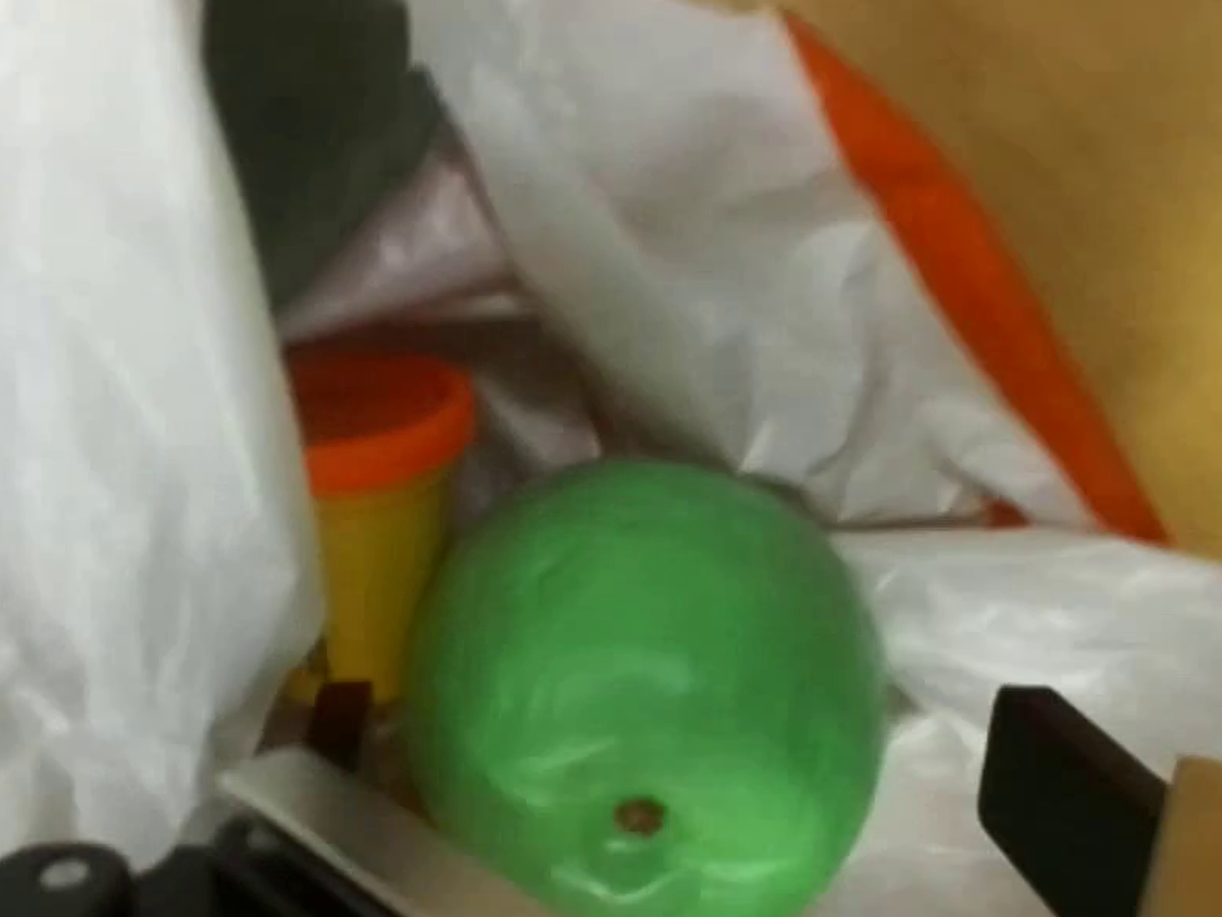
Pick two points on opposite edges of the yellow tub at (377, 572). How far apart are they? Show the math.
Actual span ≈ 5.2 cm
Edge pixels: (379, 352), (408, 640)
Apparent span = sqrt((408 - 379)^2 + (640 - 352)^2) = 289 px
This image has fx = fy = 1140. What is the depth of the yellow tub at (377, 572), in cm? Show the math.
Distance from the camera = focal length * actual span / apparent span = 1140 * 5.2 / 289 = 20.5 cm
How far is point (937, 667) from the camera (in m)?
0.204
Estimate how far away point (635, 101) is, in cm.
17.3
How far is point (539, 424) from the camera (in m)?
0.217
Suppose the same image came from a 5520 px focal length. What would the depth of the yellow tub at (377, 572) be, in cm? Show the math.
Distance from the camera = focal length * actual span / apparent span = 5520 * 5.2 / 289 = 99.3 cm
